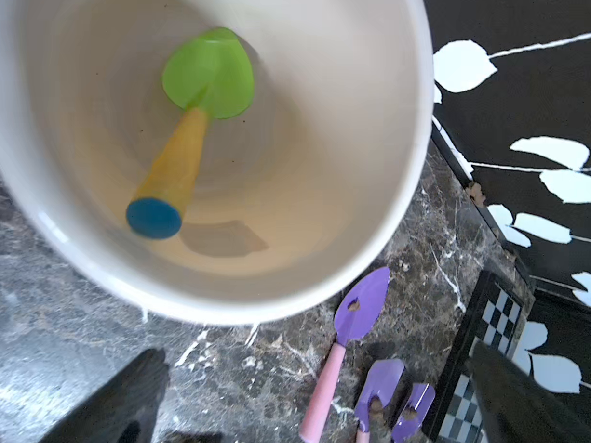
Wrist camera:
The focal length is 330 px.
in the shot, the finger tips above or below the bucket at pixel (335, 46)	Below
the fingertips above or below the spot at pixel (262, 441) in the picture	Above
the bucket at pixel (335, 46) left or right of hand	Right
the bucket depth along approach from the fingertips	17.7 cm
